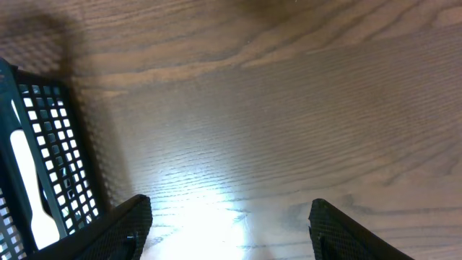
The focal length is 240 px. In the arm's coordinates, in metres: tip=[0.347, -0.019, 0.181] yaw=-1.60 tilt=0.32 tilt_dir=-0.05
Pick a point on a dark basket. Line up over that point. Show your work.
Dark basket: pixel (43, 145)
Going straight down, the gripper lands at: (228, 141)
Offset right in the image: about -0.173 m
Offset up in the image: about 0.005 m
Image right, in the arm's axes = (cos(yaw), sin(yaw)) = (cos(-1.60), sin(-1.60)) = (-0.029, -1.000)
Image up, in the arm's axes = (-sin(yaw), cos(yaw)) = (1.000, -0.029)
Move = offset right * image right + offset up * image up = -0.173 * (-0.029, -1.000) + 0.005 * (1.000, -0.029) = (0.010, 0.173) m
New position = tip + move = (0.347, -0.019) + (0.010, 0.173) = (0.357, 0.154) m
Length of the move = sqrt(0.010^2 + 0.173^2) = 0.173 m
Lined up already (within 0.02 m)? 0.173 >= 0.02, so no
